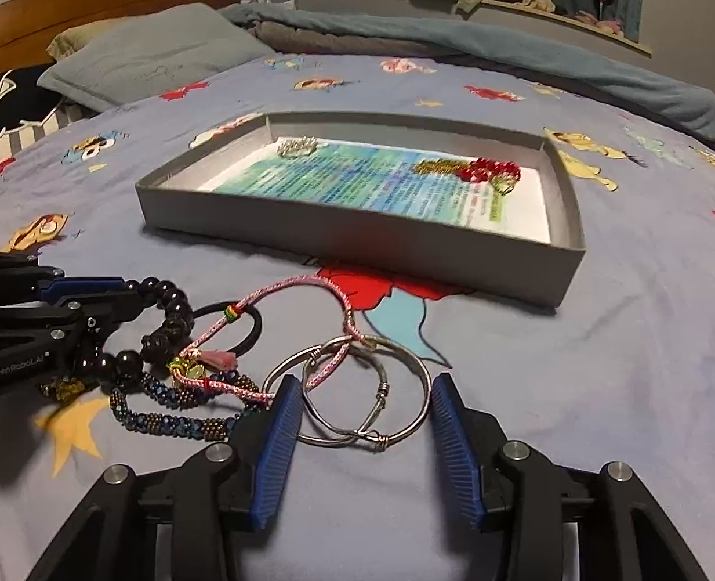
Input: Which one's nearer, the point at column 547, row 262 or the point at column 572, row 414? Answer in a sentence.
Output: In the depth comparison of the point at column 547, row 262 and the point at column 572, row 414, the closer one is the point at column 572, row 414.
Input: Which one's nearer, the point at column 461, row 569 or the point at column 181, row 381? Answer in a sentence.
Output: In the depth comparison of the point at column 461, row 569 and the point at column 181, row 381, the closer one is the point at column 461, row 569.
Input: Which one's nearer, the point at column 555, row 87 or the point at column 427, row 420? Answer in a sentence.
Output: In the depth comparison of the point at column 555, row 87 and the point at column 427, row 420, the closer one is the point at column 427, row 420.
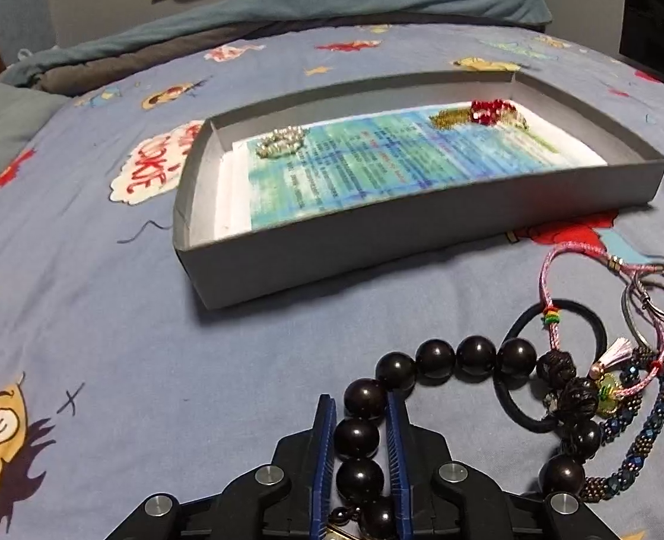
Input: Which one's nearer, the point at column 597, row 79 or the point at column 304, row 451? Answer in a sentence.
Output: In the depth comparison of the point at column 597, row 79 and the point at column 304, row 451, the closer one is the point at column 304, row 451.
Input: Which one's nearer, the point at column 527, row 333 or the point at column 210, row 84? Answer in a sentence.
Output: In the depth comparison of the point at column 527, row 333 and the point at column 210, row 84, the closer one is the point at column 527, row 333.
Input: Which one's nearer, the point at column 342, row 480 or the point at column 223, row 38? Answer in a sentence.
Output: In the depth comparison of the point at column 342, row 480 and the point at column 223, row 38, the closer one is the point at column 342, row 480.
